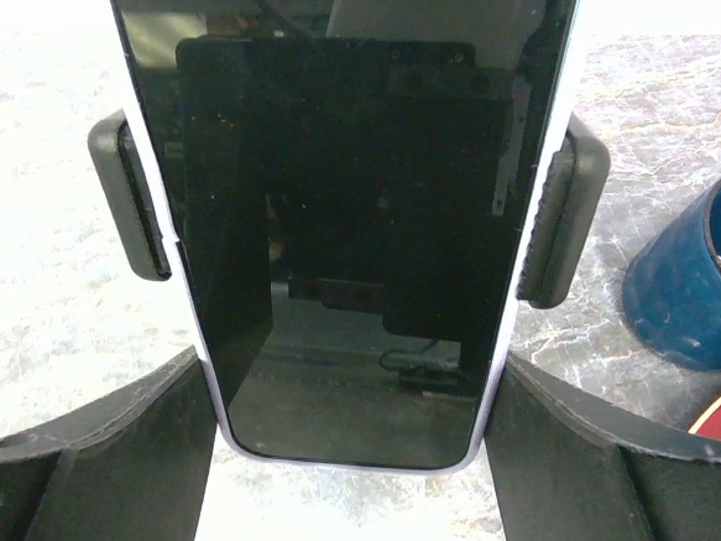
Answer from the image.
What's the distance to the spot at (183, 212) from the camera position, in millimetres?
90 mm
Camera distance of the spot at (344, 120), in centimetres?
7.9 cm
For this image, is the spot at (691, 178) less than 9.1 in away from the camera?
nope
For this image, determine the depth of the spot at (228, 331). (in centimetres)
10.7 cm
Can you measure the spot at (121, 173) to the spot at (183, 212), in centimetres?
1.3 cm
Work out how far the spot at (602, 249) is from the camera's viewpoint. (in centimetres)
30.6 cm
